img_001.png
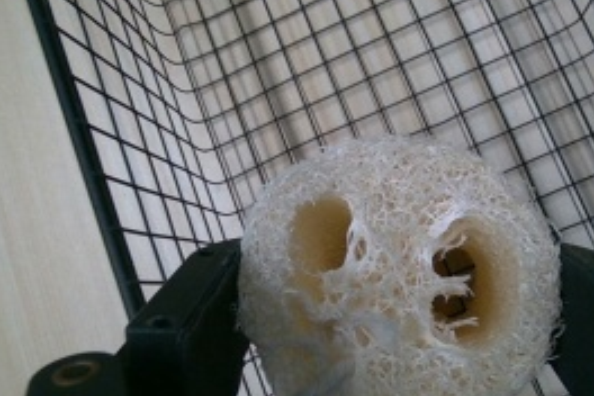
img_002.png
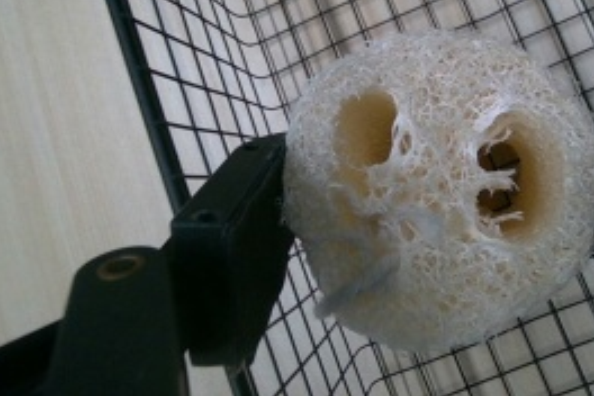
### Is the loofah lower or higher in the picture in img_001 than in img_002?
Lower.

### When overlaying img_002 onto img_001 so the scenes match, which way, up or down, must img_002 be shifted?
Down.

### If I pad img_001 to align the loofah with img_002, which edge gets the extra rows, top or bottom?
Bottom.

